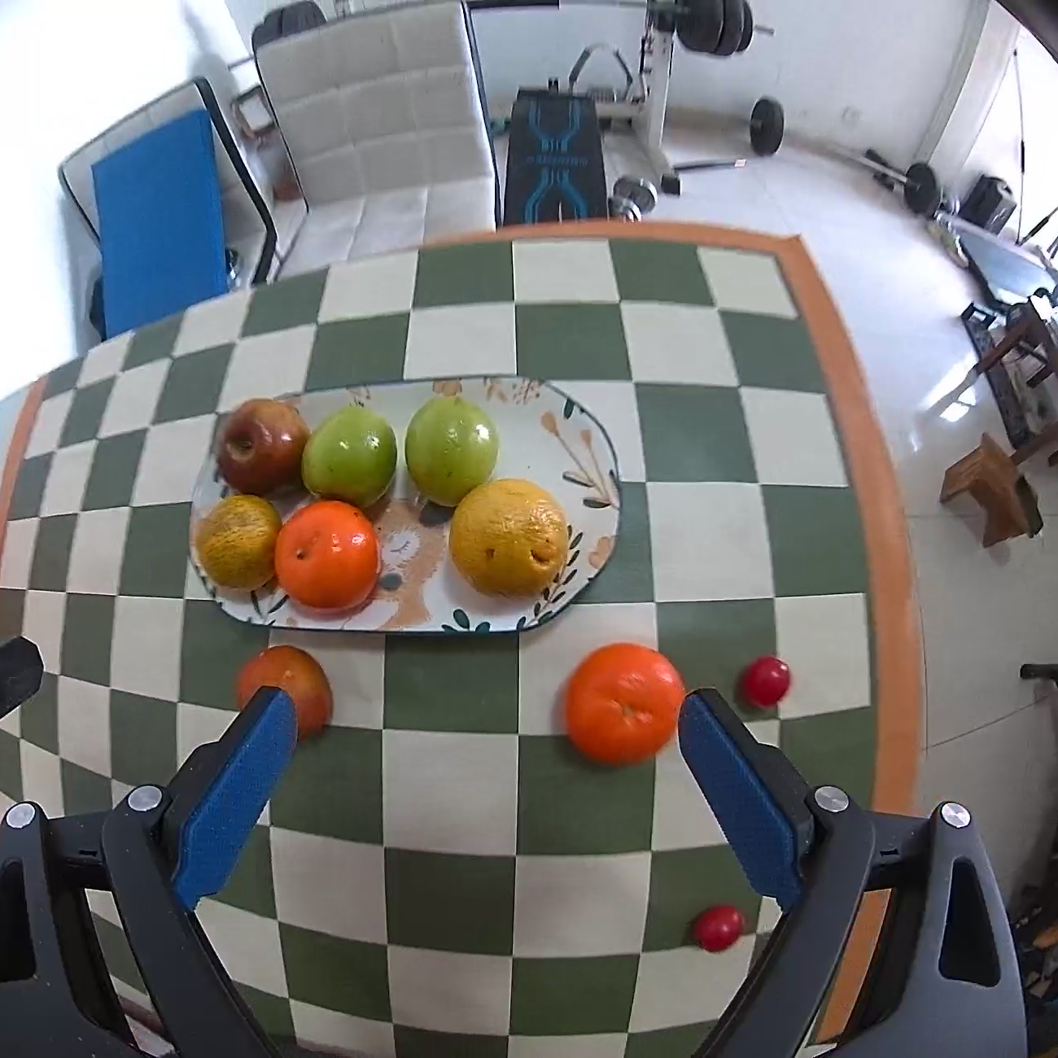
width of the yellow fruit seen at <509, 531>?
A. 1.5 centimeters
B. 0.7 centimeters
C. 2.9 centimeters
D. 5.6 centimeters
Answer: D.
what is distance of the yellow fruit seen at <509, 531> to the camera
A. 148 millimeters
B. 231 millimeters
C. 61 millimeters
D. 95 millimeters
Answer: B.
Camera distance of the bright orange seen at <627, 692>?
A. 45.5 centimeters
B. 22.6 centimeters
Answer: B.
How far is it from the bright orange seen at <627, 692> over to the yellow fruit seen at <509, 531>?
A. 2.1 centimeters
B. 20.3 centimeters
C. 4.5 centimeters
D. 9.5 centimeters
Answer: D.
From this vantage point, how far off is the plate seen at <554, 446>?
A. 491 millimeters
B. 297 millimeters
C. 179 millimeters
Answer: B.
